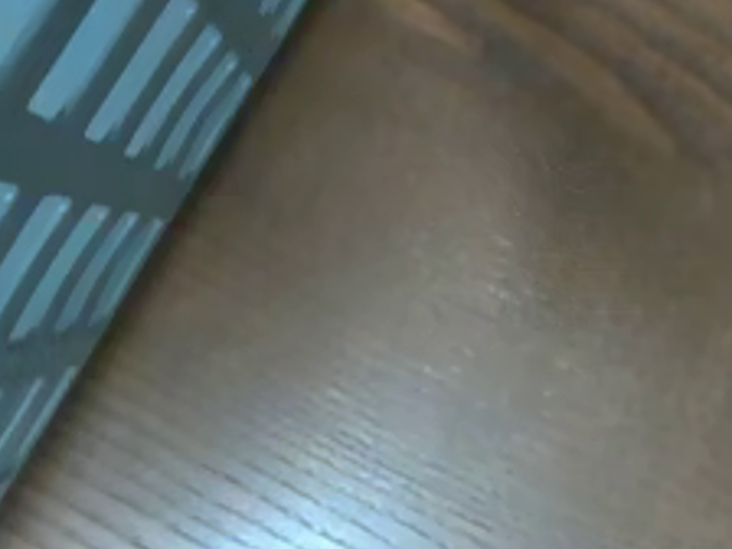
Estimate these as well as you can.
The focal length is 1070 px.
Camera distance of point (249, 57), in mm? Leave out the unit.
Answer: 232
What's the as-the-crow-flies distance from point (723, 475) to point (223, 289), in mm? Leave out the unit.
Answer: 142
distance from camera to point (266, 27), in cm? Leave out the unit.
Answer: 22.7
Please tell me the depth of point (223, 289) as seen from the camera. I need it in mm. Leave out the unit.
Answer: 293
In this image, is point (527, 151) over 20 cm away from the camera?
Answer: yep
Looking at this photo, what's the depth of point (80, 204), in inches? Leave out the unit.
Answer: 7.3
